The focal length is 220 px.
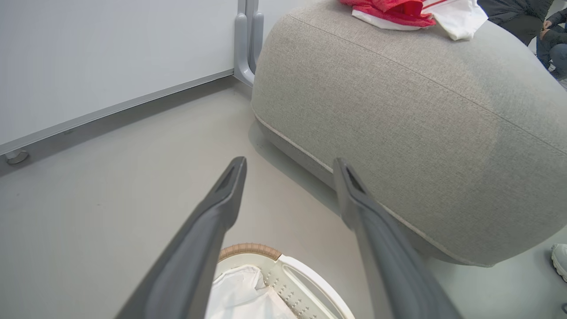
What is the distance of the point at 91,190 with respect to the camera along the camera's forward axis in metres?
0.399

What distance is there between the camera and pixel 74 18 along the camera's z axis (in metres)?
0.331

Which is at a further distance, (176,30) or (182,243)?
(176,30)

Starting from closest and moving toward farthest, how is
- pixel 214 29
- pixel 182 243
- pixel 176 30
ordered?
pixel 182 243, pixel 176 30, pixel 214 29

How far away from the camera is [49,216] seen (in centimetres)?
35.1

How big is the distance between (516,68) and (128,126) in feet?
2.518

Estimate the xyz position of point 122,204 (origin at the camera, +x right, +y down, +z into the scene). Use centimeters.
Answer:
(-30.5, 10.1, 39.6)

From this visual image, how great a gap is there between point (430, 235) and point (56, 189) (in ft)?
2.225

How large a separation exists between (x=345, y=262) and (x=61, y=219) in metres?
0.521

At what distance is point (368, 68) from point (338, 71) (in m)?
0.043

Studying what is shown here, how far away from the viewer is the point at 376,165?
0.343 meters

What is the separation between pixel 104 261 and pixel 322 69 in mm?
464

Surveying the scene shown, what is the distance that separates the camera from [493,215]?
0.906ft

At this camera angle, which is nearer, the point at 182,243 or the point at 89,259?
the point at 182,243

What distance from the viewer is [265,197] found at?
47.1cm

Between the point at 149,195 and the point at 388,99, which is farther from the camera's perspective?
the point at 149,195

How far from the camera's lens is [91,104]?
426 millimetres

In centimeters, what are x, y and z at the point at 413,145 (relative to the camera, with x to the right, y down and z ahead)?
(18.1, -0.9, 29.8)

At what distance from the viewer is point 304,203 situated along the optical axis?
482 millimetres

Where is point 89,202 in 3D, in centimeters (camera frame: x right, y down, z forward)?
(-36.2, 9.5, 38.4)

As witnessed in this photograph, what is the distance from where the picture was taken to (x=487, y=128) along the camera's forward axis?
0.255 m

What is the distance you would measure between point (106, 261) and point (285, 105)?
1.304ft

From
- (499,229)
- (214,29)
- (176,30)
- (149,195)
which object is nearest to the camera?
(499,229)
